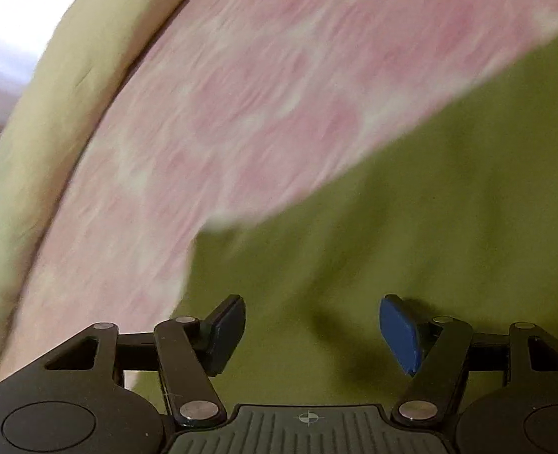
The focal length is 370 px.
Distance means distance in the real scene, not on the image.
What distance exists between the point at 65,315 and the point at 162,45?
40.9 centimetres

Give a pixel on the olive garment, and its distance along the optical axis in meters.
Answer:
(533, 207), 0.132 meters

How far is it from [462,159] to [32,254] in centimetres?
77.5

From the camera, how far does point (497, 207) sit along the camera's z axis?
0.14 metres

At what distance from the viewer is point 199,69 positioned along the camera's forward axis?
359 mm

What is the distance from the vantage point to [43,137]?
0.52 metres

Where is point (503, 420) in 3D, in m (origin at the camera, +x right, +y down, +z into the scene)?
(0.037, 0.034, 0.049)

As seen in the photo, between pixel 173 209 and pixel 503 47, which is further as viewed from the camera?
pixel 173 209

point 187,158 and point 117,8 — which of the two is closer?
point 187,158

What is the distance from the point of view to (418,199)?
6.71 inches

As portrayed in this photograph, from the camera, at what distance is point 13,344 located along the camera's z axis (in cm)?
72.2

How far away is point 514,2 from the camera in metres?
0.15

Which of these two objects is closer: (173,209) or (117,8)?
(173,209)

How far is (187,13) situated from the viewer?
1.408 feet

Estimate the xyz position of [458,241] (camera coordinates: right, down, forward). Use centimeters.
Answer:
(8.0, 0.7, 15.2)

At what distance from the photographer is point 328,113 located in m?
0.23

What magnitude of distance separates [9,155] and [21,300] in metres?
0.32

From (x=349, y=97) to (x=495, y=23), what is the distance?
104 millimetres
